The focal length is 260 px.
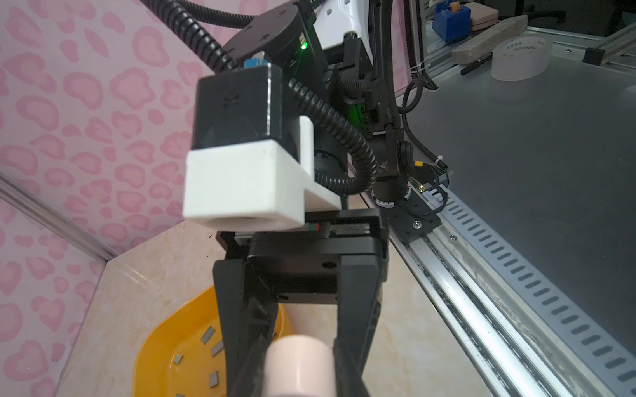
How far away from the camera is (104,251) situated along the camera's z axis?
0.723 m

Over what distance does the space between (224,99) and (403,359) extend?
0.366m

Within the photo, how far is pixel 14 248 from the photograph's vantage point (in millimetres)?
533

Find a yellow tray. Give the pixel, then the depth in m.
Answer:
[152,375], 0.392 m

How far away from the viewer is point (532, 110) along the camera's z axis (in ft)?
1.771

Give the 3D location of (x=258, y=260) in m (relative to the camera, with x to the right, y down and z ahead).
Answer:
(-0.034, 0.033, 0.143)

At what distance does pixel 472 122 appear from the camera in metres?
0.575

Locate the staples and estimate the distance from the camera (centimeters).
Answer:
(213, 379), 38.9 centimeters

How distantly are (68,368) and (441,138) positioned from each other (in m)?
0.904

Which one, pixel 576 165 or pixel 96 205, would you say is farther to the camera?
pixel 96 205

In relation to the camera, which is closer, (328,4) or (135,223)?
(328,4)

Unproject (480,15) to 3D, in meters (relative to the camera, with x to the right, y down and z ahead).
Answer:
(0.463, -0.491, 0.801)

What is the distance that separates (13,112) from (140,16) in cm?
33.7

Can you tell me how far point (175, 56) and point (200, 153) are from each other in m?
0.620

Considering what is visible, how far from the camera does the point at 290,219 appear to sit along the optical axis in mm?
80

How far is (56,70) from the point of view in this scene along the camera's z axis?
0.496m

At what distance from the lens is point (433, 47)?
0.843m

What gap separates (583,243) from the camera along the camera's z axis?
361mm

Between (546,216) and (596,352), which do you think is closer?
(596,352)
